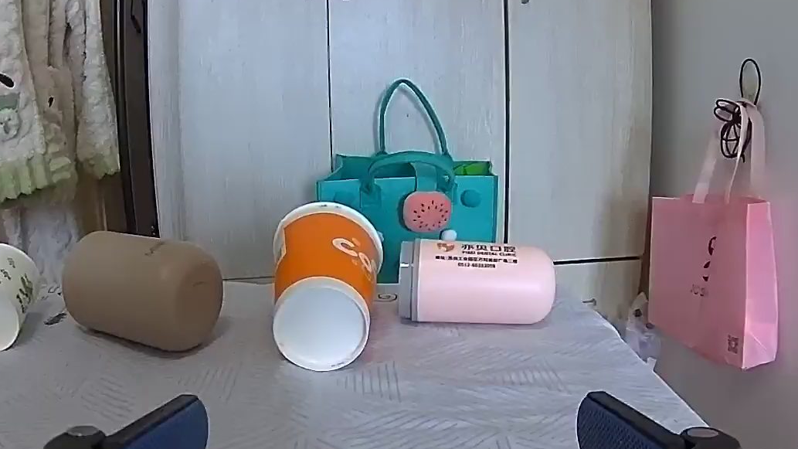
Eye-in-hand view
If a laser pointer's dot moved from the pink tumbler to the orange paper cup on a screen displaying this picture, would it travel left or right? left
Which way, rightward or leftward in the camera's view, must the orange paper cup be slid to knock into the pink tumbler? rightward
